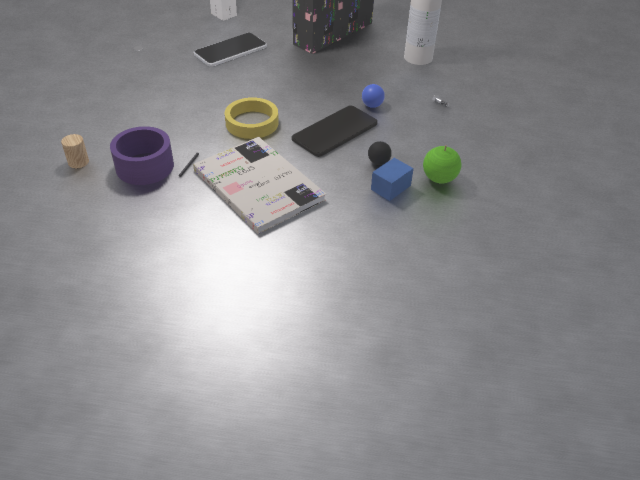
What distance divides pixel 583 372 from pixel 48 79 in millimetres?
1086

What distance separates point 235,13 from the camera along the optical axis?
1.476 m

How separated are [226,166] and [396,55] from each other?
0.512m

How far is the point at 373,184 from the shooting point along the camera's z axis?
1.040 metres

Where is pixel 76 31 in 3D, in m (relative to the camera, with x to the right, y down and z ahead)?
(-0.529, -0.453, 1.413)

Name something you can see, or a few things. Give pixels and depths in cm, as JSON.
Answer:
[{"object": "block", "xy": [391, 179], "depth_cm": 101.4}, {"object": "book", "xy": [259, 184], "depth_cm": 103.4}]

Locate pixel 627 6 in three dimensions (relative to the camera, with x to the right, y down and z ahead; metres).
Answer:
(0.739, -0.561, 1.563)

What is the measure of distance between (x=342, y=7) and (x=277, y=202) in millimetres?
571

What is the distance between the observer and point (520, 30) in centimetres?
146.2

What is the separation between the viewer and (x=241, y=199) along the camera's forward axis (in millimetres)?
1007

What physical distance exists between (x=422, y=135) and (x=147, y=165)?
1.577ft

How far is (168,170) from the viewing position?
1.062m

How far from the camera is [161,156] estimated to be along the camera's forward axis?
103.2cm

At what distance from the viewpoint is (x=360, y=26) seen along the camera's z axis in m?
1.443

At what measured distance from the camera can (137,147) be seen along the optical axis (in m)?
1.095

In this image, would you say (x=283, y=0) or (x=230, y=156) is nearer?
(x=230, y=156)

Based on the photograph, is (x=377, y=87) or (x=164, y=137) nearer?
(x=164, y=137)

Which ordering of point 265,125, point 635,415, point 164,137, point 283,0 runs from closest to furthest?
point 635,415, point 164,137, point 265,125, point 283,0
